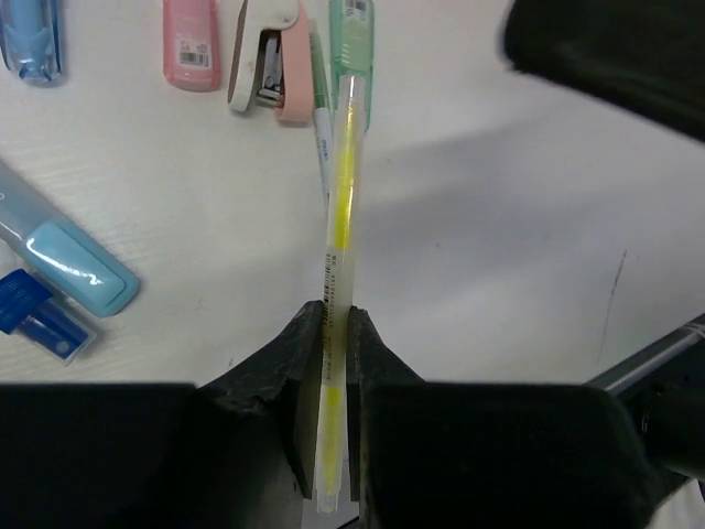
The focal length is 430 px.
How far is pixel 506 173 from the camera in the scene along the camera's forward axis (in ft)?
1.01

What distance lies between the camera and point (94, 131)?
0.659ft

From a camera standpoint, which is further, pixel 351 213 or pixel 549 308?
pixel 549 308

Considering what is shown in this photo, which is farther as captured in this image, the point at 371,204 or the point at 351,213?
the point at 371,204

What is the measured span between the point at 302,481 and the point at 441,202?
212 mm

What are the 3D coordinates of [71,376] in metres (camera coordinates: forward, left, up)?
(0.192, 0.126, -0.048)

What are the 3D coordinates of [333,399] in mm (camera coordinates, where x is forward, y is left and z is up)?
(153, 7, -46)

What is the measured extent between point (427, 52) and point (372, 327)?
233 mm

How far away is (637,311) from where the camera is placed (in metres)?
0.36

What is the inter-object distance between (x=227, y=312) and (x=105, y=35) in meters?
0.15

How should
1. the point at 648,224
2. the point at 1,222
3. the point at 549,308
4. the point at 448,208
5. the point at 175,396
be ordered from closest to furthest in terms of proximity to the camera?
1. the point at 175,396
2. the point at 1,222
3. the point at 448,208
4. the point at 549,308
5. the point at 648,224

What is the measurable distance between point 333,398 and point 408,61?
0.730ft

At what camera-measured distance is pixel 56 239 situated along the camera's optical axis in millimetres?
179

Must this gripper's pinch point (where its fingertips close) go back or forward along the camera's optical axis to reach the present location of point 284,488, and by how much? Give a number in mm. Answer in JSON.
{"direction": "back", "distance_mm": 69}

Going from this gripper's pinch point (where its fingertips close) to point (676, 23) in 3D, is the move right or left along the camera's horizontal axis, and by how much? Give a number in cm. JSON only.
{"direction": "right", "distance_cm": 4.8}

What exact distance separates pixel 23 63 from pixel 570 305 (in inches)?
14.17

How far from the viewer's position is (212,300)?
22.0 centimetres

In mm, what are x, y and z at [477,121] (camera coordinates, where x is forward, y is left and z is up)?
(299, -87, 102)

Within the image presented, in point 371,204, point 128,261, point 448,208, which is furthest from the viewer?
point 448,208

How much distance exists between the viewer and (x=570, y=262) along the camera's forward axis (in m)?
0.33

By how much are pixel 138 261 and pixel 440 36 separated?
0.780 feet

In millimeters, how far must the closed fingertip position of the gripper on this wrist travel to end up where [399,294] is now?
122

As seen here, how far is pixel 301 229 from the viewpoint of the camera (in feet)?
0.79

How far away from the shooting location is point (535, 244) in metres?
0.32

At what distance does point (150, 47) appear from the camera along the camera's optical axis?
0.21 m

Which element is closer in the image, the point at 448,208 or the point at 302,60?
the point at 302,60

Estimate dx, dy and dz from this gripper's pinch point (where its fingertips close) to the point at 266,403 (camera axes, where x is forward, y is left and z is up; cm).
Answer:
(-8.3, 0.7, -0.4)
